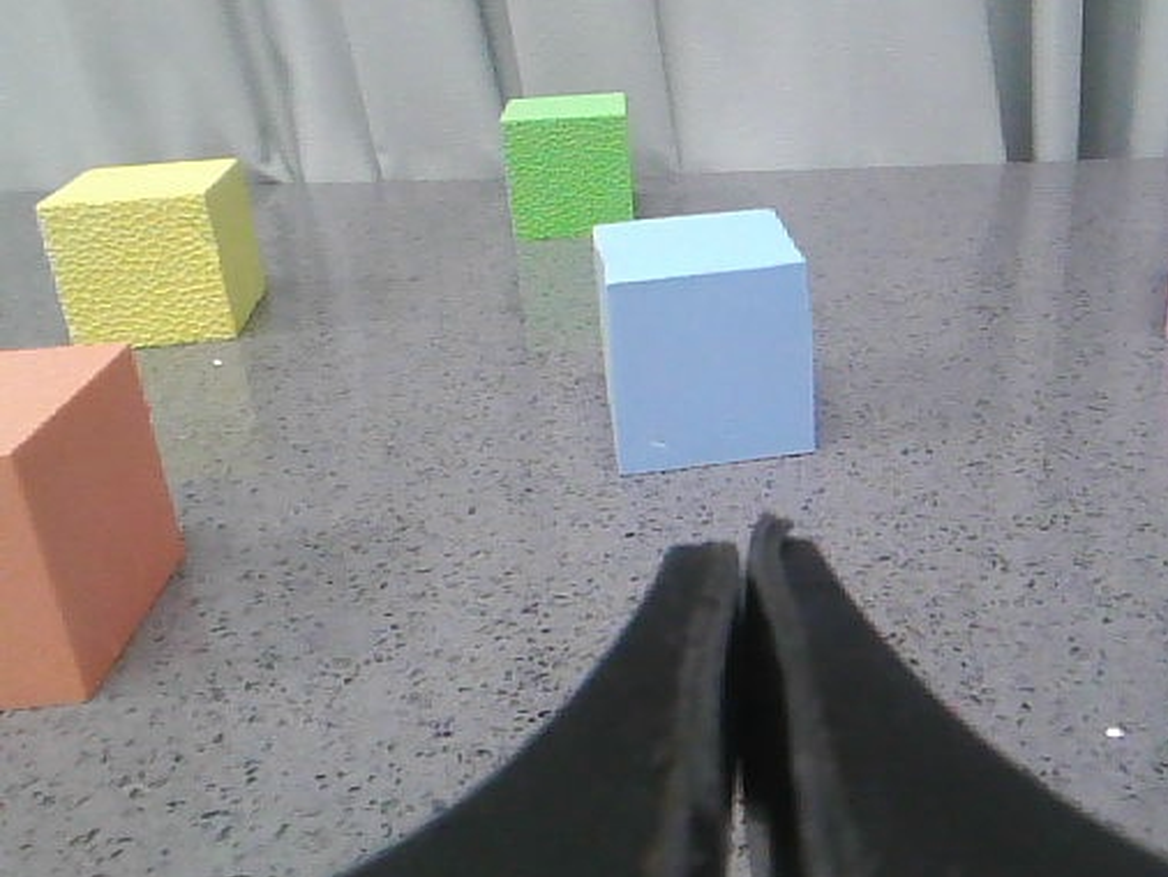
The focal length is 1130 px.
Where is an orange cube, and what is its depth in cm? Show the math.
Location: (88, 529)
Endpoints: (92, 347), (92, 695)
Apparent size = 695 - 347 = 348 px
Physical size ~ 8.1 cm
Distance from the camera = focal length * physical size / apparent size = 1130 * 8.1 / 348 = 26.3 cm
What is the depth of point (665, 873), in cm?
6.2
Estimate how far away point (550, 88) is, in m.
0.663
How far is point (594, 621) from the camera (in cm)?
26.9
